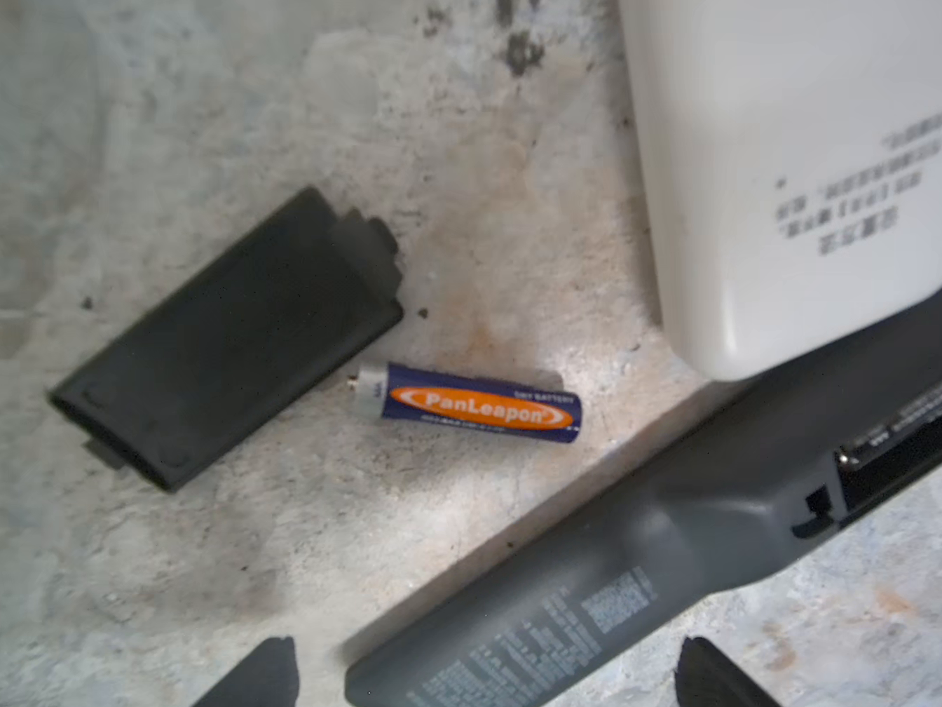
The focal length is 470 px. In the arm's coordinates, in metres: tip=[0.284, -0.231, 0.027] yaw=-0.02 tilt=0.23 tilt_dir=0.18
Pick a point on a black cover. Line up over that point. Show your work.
Black cover: pixel (226, 341)
Spot straight below the gripper: (473, 610)
Error right in the picture ~ -0.039 m
Error up in the picture ~ 0.061 m
Picture right, in the arm's axes = (cos(yaw), sin(yaw)) = (cos(-0.02), sin(-0.02)) = (1.000, -0.020)
Picture up, in the arm's axes = (-sin(yaw), cos(yaw)) = (0.020, 1.000)
Move = error right * picture right + error up * picture up = -0.039 * (1.000, -0.020) + 0.061 * (0.020, 1.000) = (-0.038, 0.062) m
New position = tip + move = (0.284, -0.231) + (-0.038, 0.062) = (0.246, -0.169) m
Distance to move = sqrt((-0.038)**2 + 0.062**2) = 0.073 m
Already lined up (within 0.02 m)? 0.073 >= 0.02, so no
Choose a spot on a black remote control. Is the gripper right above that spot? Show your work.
Black remote control: pixel (699, 541)
Spot straight below the gripper: (473, 610)
Error right in the picture ~ 0.050 m
Error up in the picture ~ 0.014 m
Picture right, in the arm's axes = (cos(yaw), sin(yaw)) = (cos(-0.02), sin(-0.02)) = (1.000, -0.020)
Picture up, in the arm's axes = (-sin(yaw), cos(yaw)) = (0.020, 1.000)
Move = error right * picture right + error up * picture up = 0.050 * (1.000, -0.020) + 0.014 * (0.020, 1.000) = (0.050, 0.013) m
New position = tip + move = (0.284, -0.231) + (0.050, 0.013) = (0.334, -0.218) m
Distance to move = sqrt(0.050**2 + 0.013**2) = 0.052 m
Lined up (within 0.02 m)? 0.052 >= 0.02, so no
